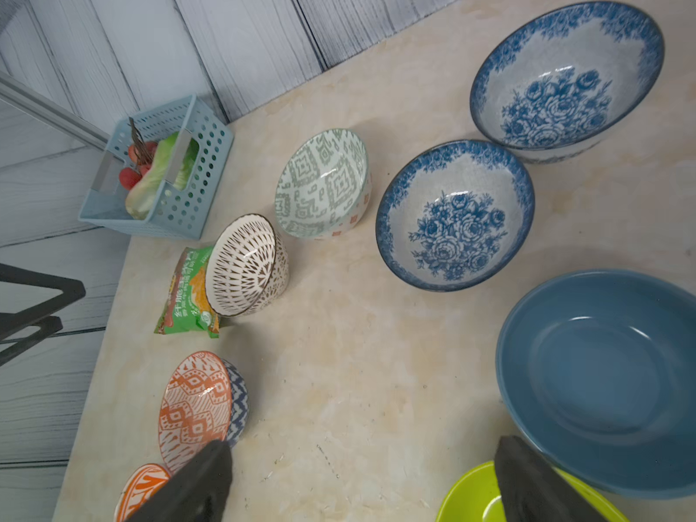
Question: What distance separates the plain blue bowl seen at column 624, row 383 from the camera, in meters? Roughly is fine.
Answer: 0.18 meters.

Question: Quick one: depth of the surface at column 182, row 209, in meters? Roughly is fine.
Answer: 0.46 meters.

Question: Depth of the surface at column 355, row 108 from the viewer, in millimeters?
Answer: 397 millimeters.

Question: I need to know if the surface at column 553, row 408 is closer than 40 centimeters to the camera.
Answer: Yes.

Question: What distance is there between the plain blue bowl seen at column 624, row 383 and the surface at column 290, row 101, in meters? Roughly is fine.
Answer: 0.51 meters.

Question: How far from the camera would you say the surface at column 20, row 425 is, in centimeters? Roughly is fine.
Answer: 63 centimeters.

